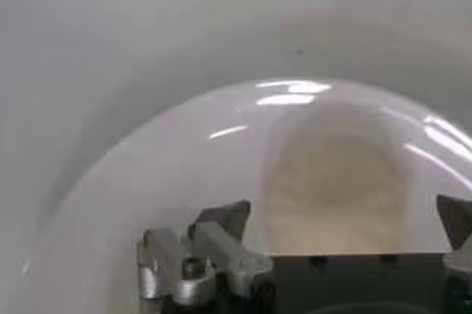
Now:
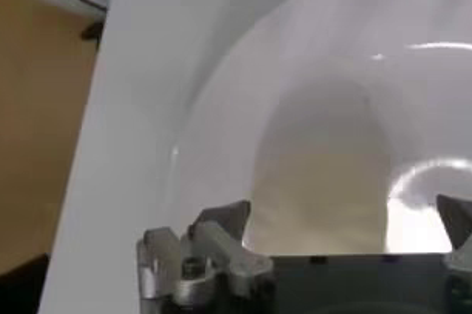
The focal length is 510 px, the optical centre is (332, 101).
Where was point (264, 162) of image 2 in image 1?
[113, 305]
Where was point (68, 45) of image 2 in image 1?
out of view
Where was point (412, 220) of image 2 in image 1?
out of view
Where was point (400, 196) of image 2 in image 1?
out of view
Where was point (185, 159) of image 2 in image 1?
out of view
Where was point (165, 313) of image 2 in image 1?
on the gripper
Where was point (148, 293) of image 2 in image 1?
on the gripper
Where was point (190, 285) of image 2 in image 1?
on the gripper
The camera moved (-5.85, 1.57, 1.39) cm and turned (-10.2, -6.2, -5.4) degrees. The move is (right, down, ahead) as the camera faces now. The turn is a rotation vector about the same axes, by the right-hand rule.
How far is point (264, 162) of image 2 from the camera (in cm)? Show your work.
Same point in image 1: (113, 305)
Lens distortion: small
Without the rotation = (113, 305) rotated by (10.2, 6.2, 5.4) degrees = (172, 183)
Shift in x = 172 − 264 = -92 px
Pixels from centre = 172 − 332 = -160 px
Depth = (focal length × move right − pixels from centre × move ahead) ÷ shift = (510 × (-5.85) − (-160) × 1.39) ÷ (-92) = (-2983.5 − (-222.4)) ÷ (-92) = -2761.1 ÷ (-92) = 30.0 cm
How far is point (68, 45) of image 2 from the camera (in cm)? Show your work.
Same point in image 1: out of view, so can't triangulate
Estimated depth ≈ 109.9 cm
